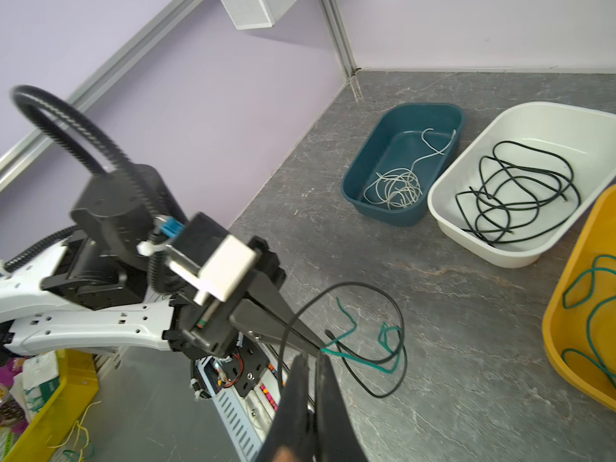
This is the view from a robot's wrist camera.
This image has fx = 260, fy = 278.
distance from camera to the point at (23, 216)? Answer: roughly 490 mm
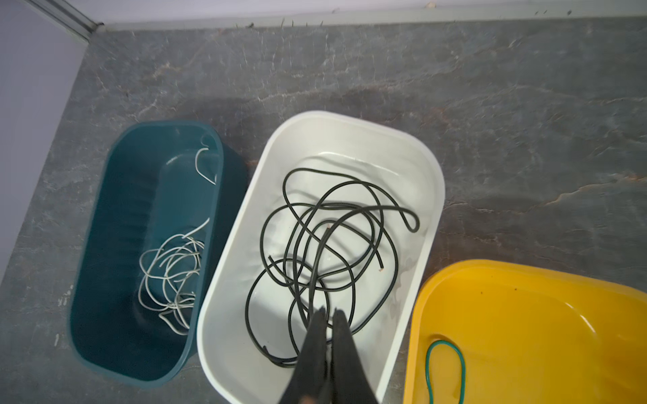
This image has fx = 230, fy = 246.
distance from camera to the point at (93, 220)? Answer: roughly 257 mm
